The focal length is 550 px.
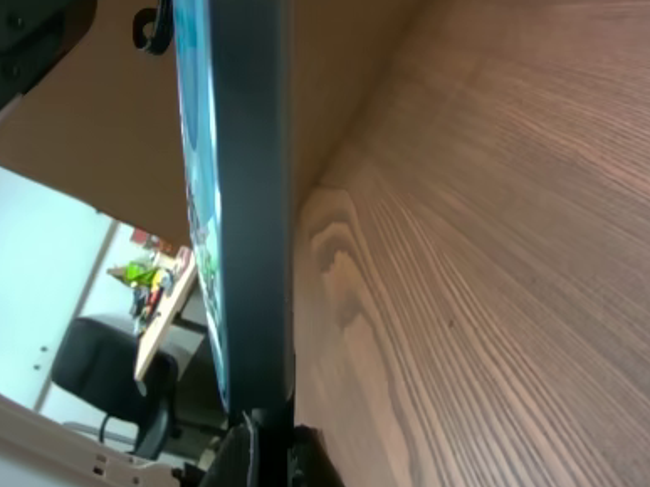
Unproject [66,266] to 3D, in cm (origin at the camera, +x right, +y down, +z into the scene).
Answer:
(-124.3, 10.9, 250.8)

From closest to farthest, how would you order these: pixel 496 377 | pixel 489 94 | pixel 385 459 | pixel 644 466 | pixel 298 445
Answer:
pixel 298 445
pixel 644 466
pixel 496 377
pixel 385 459
pixel 489 94

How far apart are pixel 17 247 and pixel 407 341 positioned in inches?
96.26

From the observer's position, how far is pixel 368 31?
76.2cm

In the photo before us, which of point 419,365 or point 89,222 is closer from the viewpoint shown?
point 419,365

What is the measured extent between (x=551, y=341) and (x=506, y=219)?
0.378ft

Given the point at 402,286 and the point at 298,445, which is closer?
the point at 298,445

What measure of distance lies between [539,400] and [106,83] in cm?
63.7

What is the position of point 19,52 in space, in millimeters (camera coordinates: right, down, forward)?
(-124, -78, 211)

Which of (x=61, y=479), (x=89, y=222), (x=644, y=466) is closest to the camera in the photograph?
(x=644, y=466)

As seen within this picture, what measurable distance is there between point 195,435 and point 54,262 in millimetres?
1062

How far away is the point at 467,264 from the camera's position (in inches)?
18.07

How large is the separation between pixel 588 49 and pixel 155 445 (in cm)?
237.6

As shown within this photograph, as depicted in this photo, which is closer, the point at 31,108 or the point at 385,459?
the point at 385,459

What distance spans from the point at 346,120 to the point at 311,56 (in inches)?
4.26

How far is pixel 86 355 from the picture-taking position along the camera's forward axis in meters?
2.51

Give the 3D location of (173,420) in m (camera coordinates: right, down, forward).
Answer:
(-0.687, 0.804, 2.403)

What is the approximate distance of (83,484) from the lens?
35.2cm

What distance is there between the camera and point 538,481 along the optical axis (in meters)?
0.33

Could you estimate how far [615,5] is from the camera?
42.8 centimetres

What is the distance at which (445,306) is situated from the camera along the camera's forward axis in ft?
1.52

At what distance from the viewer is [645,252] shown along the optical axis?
1.072 ft

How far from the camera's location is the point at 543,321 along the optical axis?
14.56 inches
